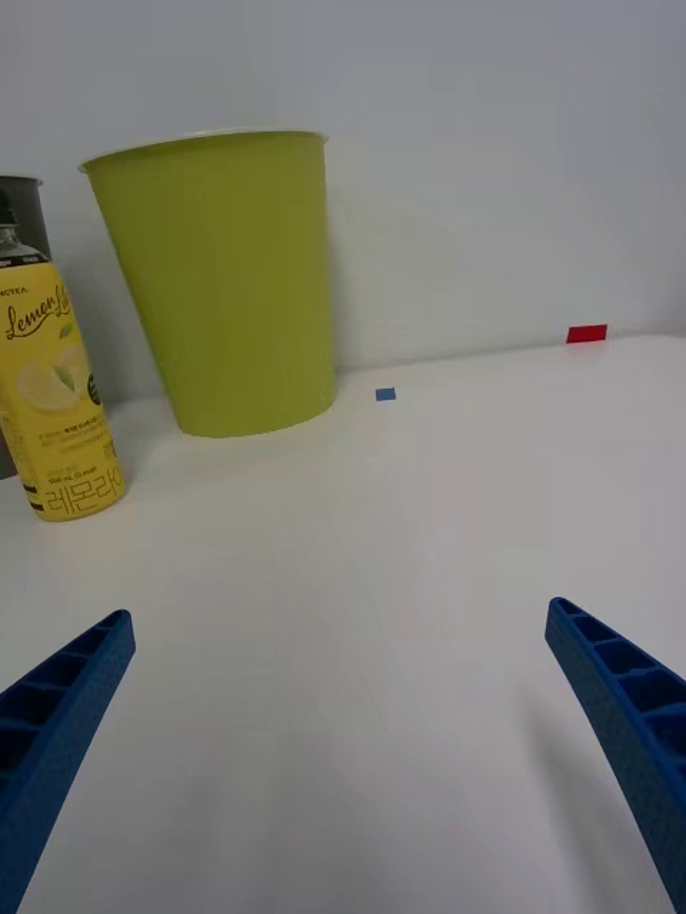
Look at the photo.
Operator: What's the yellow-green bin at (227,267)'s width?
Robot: roughly 16.6 centimetres
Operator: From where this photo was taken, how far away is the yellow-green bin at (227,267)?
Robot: roughly 42.7 centimetres
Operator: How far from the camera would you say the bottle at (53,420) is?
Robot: roughly 35.0 centimetres
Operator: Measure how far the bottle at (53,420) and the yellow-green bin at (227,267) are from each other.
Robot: roughly 17.2 centimetres
